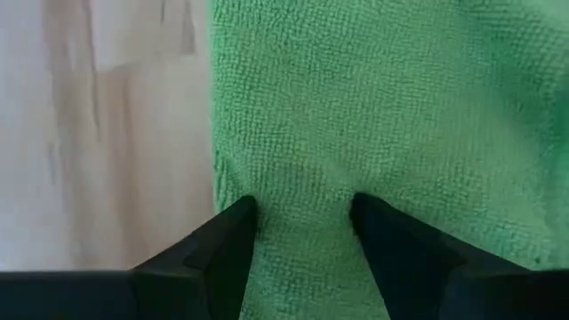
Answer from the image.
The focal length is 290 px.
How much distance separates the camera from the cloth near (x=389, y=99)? 10.9 centimeters
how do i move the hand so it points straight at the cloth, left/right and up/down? 3.1 centimeters to the right / 3.9 centimeters up
